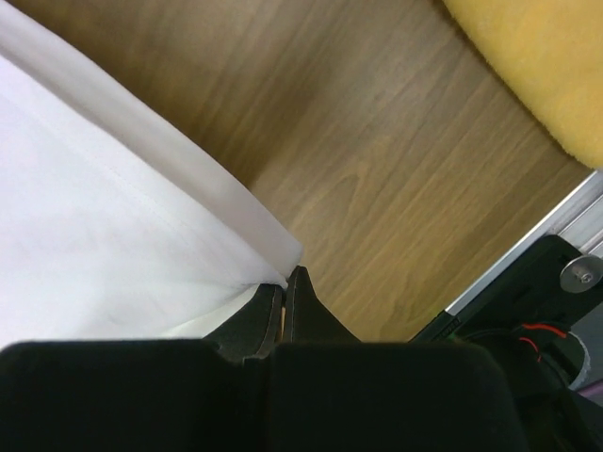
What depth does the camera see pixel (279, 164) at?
Approx. 8.2 inches.
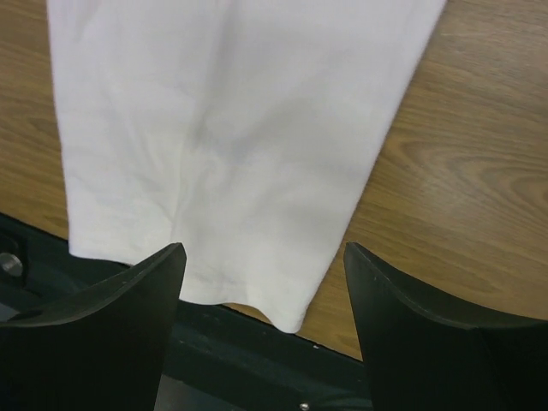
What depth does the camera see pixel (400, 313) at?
Approx. 3.3 inches.
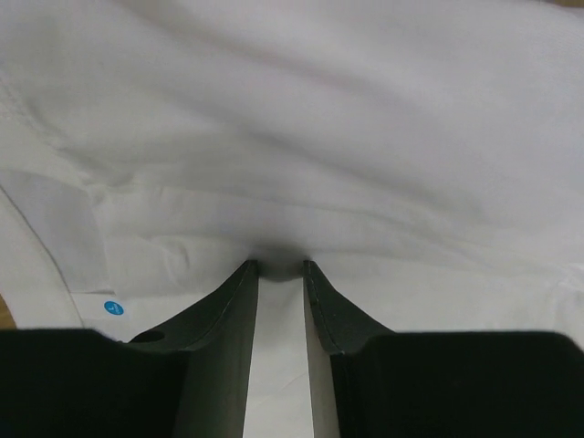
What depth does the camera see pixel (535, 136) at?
Approx. 5.0 inches.
